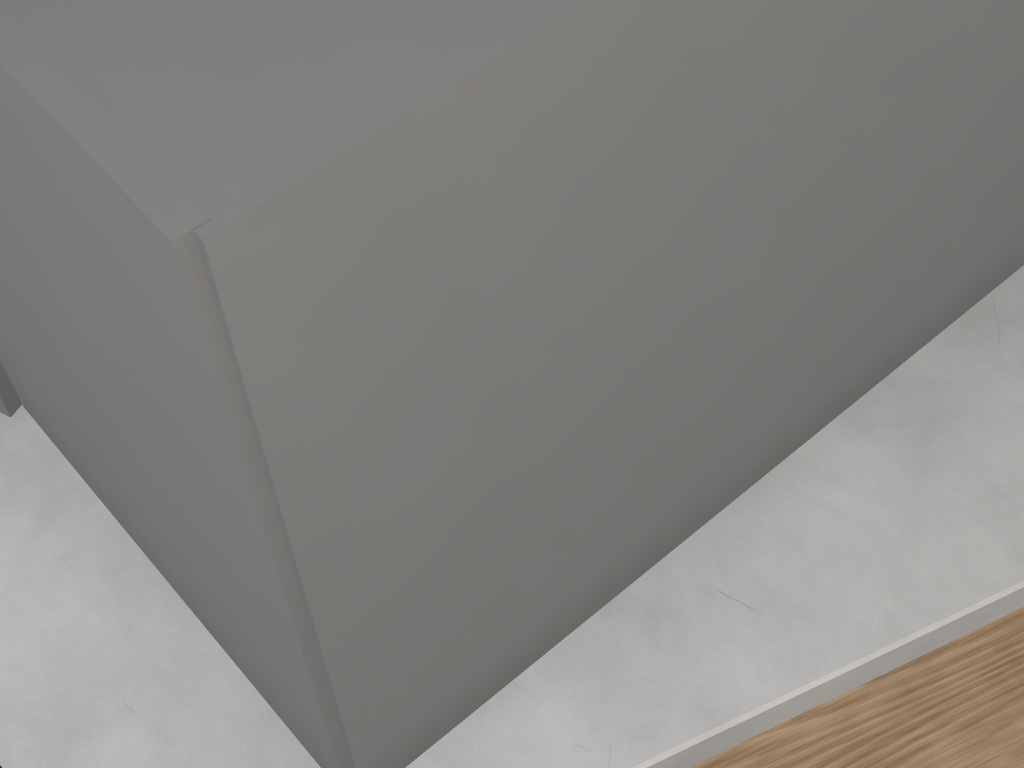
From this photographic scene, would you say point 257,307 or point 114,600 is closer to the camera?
point 257,307

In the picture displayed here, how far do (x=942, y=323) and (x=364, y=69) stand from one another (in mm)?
452

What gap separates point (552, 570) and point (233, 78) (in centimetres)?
29.1

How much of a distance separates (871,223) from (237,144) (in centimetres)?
31.8

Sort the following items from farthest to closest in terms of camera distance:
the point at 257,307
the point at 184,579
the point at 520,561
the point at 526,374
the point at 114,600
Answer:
the point at 114,600 > the point at 184,579 > the point at 520,561 > the point at 526,374 > the point at 257,307

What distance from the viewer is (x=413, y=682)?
1.895 feet

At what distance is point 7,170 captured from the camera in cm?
43.4

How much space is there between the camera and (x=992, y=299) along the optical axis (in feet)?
2.494

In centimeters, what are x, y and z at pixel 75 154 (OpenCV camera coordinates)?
(-10.2, -5.3, 35.8)

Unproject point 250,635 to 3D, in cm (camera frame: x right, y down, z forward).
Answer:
(-9.8, 9.4, 57.5)

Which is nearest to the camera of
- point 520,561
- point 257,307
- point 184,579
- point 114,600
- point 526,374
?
point 257,307

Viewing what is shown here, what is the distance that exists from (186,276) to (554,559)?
0.924 feet

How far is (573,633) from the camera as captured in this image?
0.663 metres

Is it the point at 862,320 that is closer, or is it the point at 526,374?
the point at 526,374

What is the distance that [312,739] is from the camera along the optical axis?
0.603 meters

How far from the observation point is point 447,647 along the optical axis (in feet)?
1.897

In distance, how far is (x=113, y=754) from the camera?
0.636 meters

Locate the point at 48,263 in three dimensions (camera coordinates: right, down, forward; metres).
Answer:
(-0.141, -0.037, 0.466)

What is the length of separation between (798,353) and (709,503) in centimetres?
8.5

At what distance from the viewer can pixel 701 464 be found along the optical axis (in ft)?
2.096

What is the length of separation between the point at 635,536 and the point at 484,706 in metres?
0.095

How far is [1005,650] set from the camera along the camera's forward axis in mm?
1400

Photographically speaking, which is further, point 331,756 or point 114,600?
point 114,600
